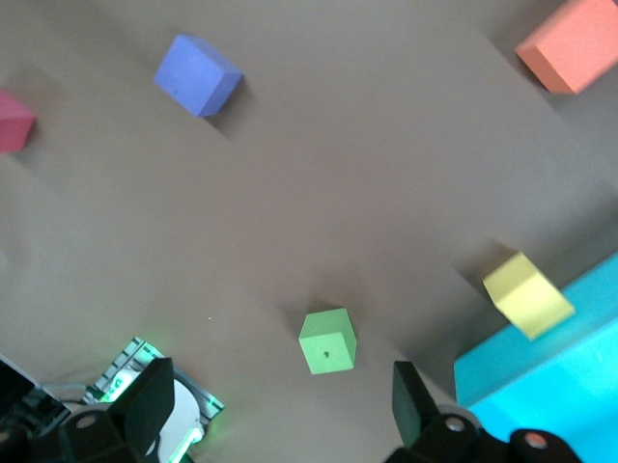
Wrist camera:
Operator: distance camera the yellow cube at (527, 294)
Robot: ~420mm
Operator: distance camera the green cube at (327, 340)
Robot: ~490mm
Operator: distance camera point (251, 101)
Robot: ~458mm
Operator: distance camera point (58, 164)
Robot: ~538mm
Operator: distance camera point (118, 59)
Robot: ~469mm
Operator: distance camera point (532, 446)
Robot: ~92mm
